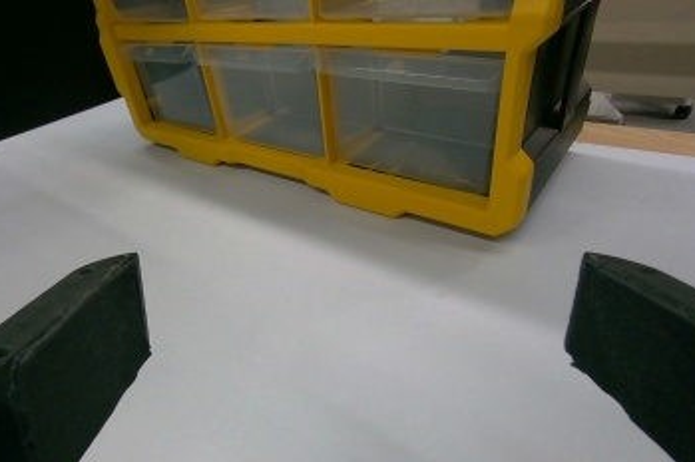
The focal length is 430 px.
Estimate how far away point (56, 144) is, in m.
0.515
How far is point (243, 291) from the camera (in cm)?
24.9
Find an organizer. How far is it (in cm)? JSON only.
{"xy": [333, 110], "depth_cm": 29.4}
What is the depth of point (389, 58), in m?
0.238
